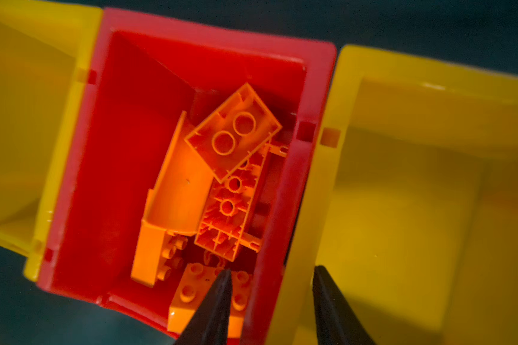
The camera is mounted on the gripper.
> Which way, left or right, should the orange lego located at (242, 124) be dragged across the image to reach the yellow bin located at (423, 222)?
right
> Picture-wise, does getting the orange lego located at (242, 124) to the yellow bin located at (423, 222) require moving it down or up?
down
> Compared with 2 cm, is the orange lego located at (242, 124) narrower? Write 1 for yes and 0 for no.
0
